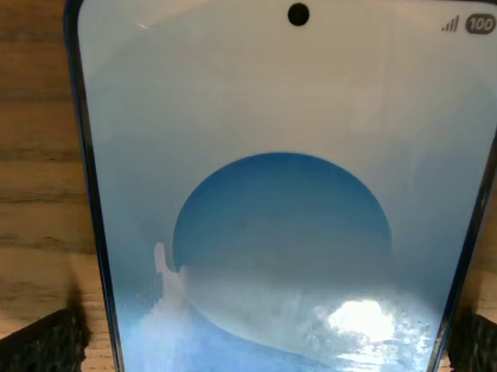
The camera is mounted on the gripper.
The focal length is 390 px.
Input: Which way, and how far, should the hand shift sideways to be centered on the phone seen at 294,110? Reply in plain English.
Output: Something like 0.2 in to the right.
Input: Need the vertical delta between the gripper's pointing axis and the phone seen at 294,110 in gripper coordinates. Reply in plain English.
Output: Approximately 2.2 in up.
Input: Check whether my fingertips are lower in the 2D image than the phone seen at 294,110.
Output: Yes.
